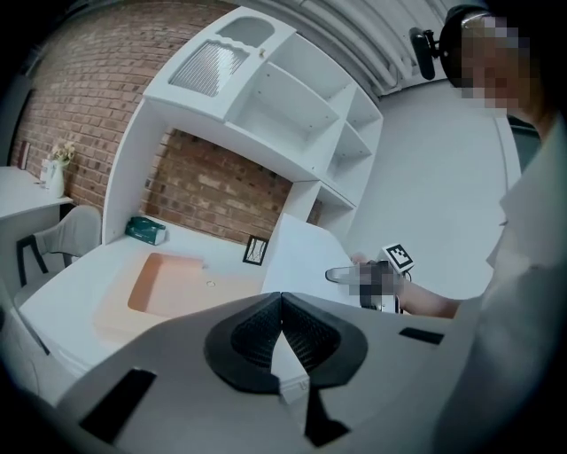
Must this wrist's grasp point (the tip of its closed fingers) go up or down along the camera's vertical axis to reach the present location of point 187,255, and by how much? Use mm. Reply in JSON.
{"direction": "down", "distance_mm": 45}

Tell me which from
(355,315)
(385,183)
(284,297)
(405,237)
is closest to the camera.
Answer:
(355,315)

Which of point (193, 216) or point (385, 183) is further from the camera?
point (385, 183)

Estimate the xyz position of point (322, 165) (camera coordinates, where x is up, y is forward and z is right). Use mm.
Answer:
(262, 517, 170)

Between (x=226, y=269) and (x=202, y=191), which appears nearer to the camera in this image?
(x=226, y=269)

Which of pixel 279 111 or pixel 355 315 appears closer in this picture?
pixel 355 315

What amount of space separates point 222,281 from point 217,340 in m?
0.487

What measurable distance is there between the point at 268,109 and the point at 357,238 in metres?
1.021

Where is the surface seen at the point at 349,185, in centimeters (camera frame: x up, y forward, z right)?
(24.6, 71.1, 39.6)

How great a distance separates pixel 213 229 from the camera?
2.262 ft

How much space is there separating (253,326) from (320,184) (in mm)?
541

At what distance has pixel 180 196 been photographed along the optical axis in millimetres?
577

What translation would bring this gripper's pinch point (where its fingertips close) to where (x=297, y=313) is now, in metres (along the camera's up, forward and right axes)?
(-0.007, -0.026, 0.003)

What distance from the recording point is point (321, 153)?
0.542 m

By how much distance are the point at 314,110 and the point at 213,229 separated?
0.794 metres

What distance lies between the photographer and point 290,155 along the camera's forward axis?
439 mm

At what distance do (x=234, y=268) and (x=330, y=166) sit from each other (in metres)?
0.824

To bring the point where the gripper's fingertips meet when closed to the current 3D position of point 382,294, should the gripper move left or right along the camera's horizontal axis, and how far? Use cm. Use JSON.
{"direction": "right", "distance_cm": 18.1}

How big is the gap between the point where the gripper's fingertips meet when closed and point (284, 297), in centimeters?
1.3

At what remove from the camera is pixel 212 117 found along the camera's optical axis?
0.985 feet

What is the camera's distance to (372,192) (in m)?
0.911

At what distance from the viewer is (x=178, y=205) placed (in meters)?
0.585

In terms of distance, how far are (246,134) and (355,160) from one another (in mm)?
667

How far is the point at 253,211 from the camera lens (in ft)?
2.483

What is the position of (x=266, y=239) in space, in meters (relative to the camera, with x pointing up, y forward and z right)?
(-0.068, 0.749, -0.087)

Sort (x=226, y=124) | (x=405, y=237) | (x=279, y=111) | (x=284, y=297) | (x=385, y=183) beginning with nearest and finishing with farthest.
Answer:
1. (x=284, y=297)
2. (x=226, y=124)
3. (x=279, y=111)
4. (x=405, y=237)
5. (x=385, y=183)

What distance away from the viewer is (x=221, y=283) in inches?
17.67
